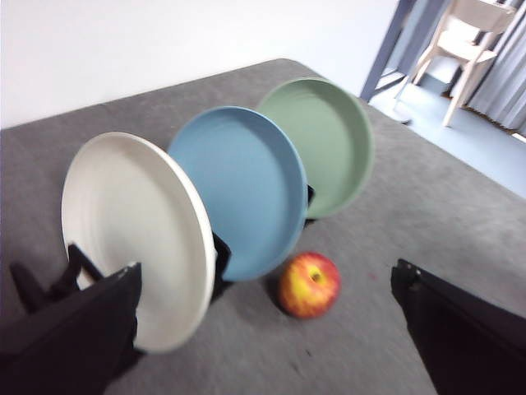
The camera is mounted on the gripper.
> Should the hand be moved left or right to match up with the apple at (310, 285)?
right
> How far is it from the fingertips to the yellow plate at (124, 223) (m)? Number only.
0.291
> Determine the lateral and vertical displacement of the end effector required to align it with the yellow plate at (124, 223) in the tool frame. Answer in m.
0.148 to the left, 0.087 down
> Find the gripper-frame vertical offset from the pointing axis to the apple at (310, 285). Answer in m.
0.172 down
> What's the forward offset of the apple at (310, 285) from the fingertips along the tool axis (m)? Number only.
0.252
